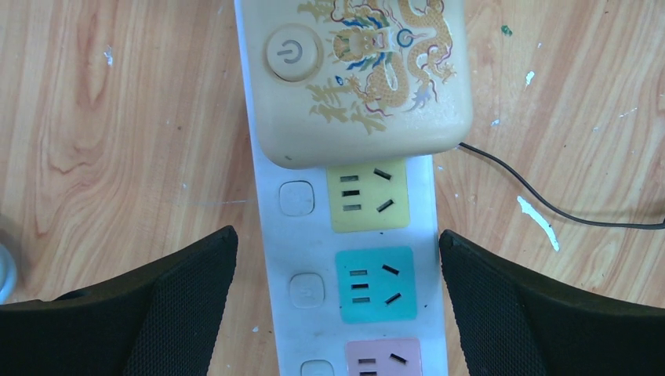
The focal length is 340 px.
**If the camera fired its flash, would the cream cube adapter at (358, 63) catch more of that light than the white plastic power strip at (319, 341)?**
yes

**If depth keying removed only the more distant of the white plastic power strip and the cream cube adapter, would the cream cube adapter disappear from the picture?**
no

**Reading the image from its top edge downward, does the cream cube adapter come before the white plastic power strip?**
yes

